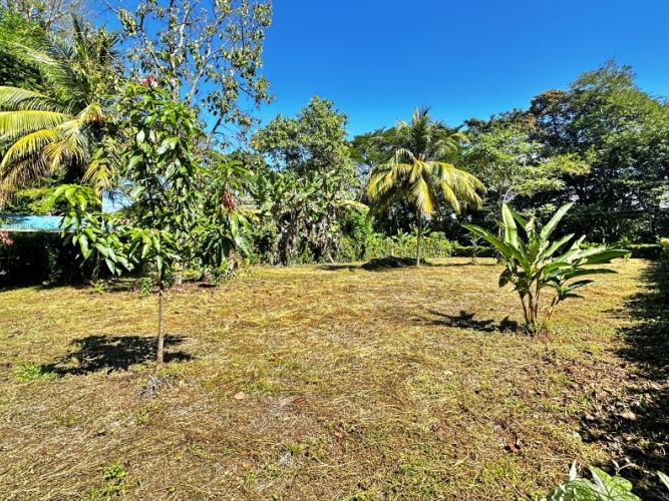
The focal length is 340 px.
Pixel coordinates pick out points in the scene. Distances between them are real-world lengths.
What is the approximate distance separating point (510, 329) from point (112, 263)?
4.27 meters

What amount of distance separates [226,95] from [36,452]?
8.23 metres

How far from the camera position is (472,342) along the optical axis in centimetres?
383

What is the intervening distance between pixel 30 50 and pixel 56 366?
9422 millimetres

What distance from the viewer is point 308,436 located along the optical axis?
2.21 meters

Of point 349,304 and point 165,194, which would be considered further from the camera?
point 349,304

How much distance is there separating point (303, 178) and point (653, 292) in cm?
1089

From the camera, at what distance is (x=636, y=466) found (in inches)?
68.7

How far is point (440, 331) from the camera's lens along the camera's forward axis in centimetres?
427

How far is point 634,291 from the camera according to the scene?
6.49 m

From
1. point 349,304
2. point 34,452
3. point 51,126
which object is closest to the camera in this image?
point 34,452

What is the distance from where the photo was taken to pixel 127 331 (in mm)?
4472

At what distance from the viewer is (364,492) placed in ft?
5.67

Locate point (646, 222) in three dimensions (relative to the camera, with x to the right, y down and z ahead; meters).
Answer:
(17.35, -1.54, 18.69)

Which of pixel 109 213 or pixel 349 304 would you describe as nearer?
pixel 109 213

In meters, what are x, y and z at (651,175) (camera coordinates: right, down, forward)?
(17.25, -4.07, 18.29)

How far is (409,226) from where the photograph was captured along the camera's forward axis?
24082 mm

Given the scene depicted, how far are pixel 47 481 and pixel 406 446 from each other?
1985 mm

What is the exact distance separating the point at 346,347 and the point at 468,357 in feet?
4.22

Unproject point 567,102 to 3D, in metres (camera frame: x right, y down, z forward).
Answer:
(15.62, -9.92, 22.62)

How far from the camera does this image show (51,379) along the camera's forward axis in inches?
121

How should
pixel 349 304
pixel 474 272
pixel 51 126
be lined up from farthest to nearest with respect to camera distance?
pixel 474 272 > pixel 51 126 > pixel 349 304

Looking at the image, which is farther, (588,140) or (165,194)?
(588,140)
